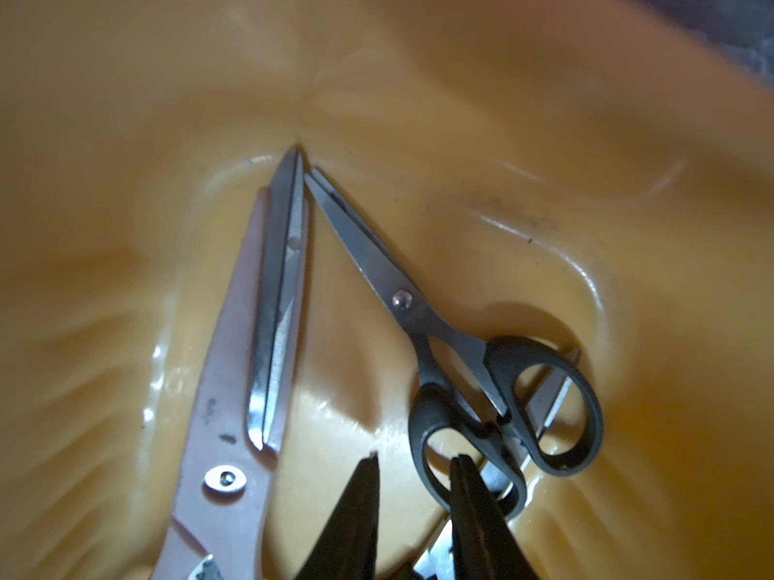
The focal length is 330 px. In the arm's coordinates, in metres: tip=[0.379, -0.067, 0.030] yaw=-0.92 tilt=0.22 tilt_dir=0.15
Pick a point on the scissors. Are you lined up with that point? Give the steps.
Scissors: pixel (210, 548)
Going straight down, the gripper lands at: (411, 442)
Error right in the picture ≈ -0.062 m
Error up in the picture ≈ -0.022 m
Picture right, in the arm's axes = (cos(yaw), sin(yaw)) = (cos(-0.92), sin(-0.92)) = (0.606, -0.796)
Picture up, in the arm's axes = (-sin(yaw), cos(yaw)) = (0.796, 0.606)
Move = error right × picture right + error up × picture up = -0.062 × (0.606, -0.796) + (-0.022) × (0.796, 0.606) = (-0.055, 0.036) m
Target = tip + move = (0.379, -0.067) + (-0.055, 0.036) = (0.324, -0.031) m
Distance to move = √((-0.055)² + 0.036²) = 0.066 m
Lined up (within 0.02 m)? 0.066 ≥ 0.02, so no
